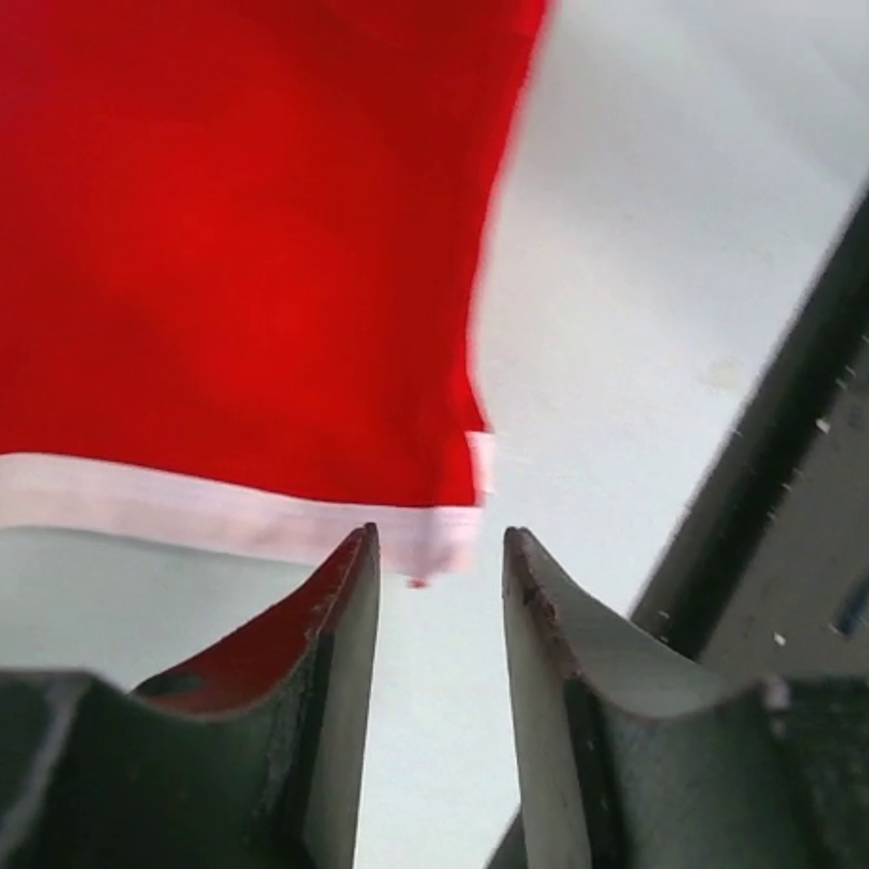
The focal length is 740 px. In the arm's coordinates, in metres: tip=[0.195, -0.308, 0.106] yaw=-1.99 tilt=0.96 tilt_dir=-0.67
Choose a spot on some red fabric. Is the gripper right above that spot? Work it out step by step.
Red fabric: pixel (169, 235)
Going straight down, the gripper lands at: (343, 527)
Gap right in the picture: about -0.053 m
Gap up in the picture: about 0.086 m
Picture right, in the arm's axes = (cos(yaw), sin(yaw)) = (cos(-1.99), sin(-1.99)) = (-0.407, -0.913)
Picture up, in the arm's axes = (-sin(yaw), cos(yaw)) = (0.913, -0.407)
Move = gap right * picture right + gap up * picture up = -0.053 * (-0.407, -0.913) + 0.086 * (0.913, -0.407) = (0.100, 0.013) m
Target = tip + move = (0.195, -0.308) + (0.100, 0.013) = (0.295, -0.295) m
Length of the move = sqrt(0.100^2 + 0.013^2) = 0.101 m
Lined up (within 0.02 m)? 0.101 >= 0.02, so no
